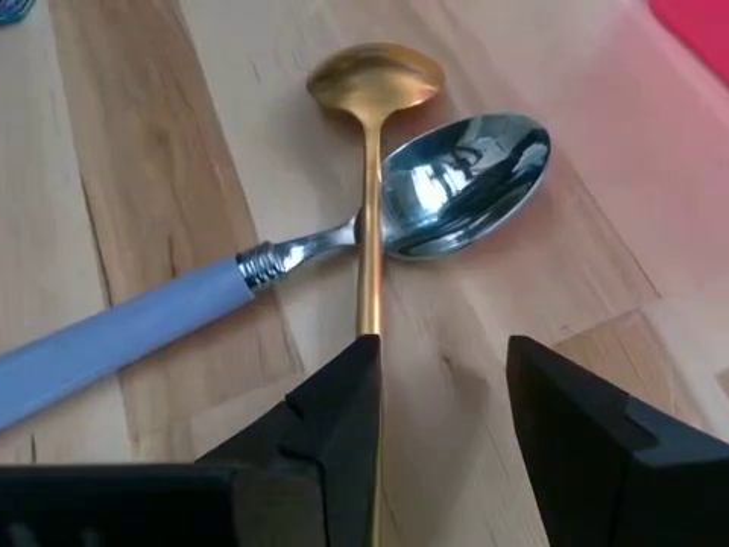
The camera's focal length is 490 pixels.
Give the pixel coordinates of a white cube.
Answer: not visible
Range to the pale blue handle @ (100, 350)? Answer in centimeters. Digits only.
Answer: 12.3
